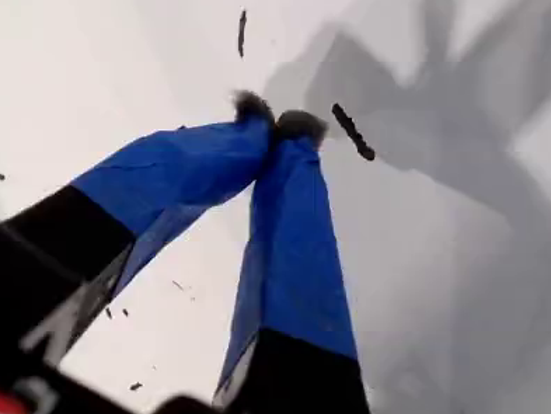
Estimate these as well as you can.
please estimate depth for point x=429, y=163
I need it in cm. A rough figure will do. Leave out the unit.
17
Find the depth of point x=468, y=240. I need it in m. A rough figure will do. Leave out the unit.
0.17
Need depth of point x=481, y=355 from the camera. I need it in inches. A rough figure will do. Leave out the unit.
7
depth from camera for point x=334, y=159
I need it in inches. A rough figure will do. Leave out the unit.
7
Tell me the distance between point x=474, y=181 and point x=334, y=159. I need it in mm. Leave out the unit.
37
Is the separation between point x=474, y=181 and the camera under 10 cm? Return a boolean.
false
